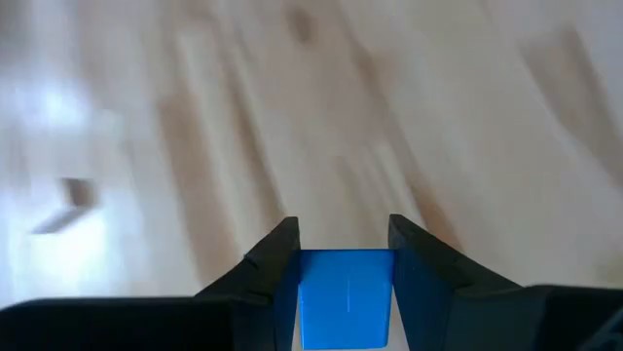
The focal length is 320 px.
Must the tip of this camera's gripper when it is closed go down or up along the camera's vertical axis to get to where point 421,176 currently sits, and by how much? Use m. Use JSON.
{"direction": "up", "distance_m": 0.020}

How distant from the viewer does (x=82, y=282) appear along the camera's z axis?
0.283 metres

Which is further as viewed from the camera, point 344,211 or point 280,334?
point 344,211

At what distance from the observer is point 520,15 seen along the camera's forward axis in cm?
19.4

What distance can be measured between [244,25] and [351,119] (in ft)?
0.407

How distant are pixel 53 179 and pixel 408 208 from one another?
1.108 feet

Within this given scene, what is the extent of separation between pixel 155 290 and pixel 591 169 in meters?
0.312

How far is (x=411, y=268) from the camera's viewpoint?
80mm

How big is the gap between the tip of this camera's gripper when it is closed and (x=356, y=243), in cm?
10.5

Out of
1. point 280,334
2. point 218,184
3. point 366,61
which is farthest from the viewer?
point 218,184

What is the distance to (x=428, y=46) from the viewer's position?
0.209m

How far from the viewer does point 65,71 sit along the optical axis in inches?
12.69

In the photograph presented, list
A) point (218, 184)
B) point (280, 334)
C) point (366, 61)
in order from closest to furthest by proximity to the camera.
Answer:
1. point (280, 334)
2. point (366, 61)
3. point (218, 184)

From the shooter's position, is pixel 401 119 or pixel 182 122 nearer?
pixel 401 119

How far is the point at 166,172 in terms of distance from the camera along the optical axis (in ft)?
0.875

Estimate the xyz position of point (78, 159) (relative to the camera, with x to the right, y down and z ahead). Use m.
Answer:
(-0.228, -0.019, 0.303)

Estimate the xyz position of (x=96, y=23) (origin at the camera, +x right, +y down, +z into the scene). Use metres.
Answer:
(-0.219, -0.156, 0.315)

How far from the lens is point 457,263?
0.071 metres

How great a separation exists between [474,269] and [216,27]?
27.4 cm

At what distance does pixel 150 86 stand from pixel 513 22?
0.287 m

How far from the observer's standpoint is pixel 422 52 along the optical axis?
210mm

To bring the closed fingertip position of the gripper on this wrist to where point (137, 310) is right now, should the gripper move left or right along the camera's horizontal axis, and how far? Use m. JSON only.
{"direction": "left", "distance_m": 0.030}

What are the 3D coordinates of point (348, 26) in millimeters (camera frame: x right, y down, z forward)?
(25, -111, 229)

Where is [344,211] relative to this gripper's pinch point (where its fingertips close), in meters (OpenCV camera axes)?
(0.011, 0.003, 0.106)

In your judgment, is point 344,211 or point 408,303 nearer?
point 408,303

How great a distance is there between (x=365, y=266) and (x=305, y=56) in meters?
0.188

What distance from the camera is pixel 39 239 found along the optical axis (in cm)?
30.7
